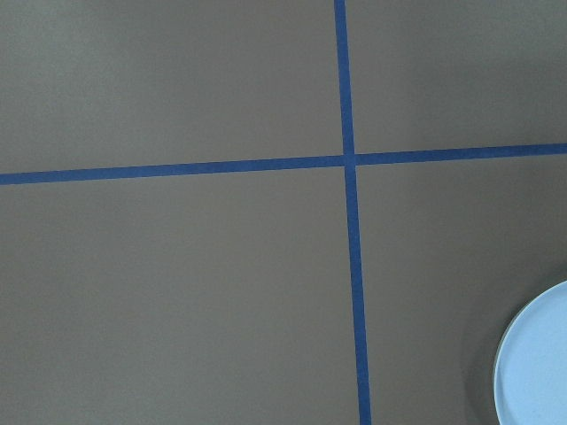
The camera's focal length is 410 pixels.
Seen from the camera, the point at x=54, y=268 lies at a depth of 371 mm.
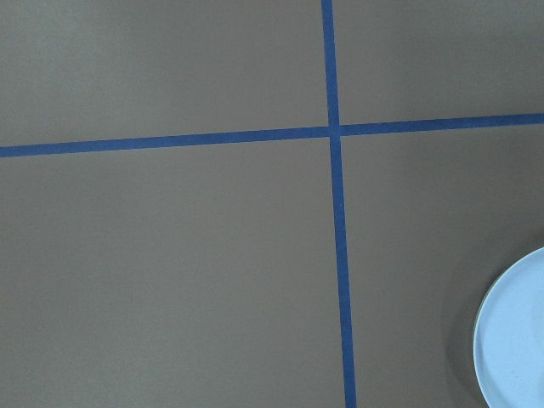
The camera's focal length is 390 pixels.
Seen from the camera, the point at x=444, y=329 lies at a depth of 354 mm.
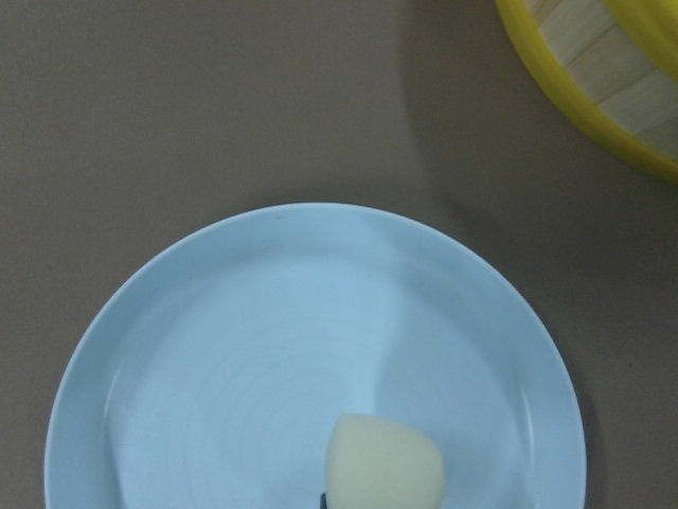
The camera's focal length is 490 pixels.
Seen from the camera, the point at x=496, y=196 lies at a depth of 194 mm.
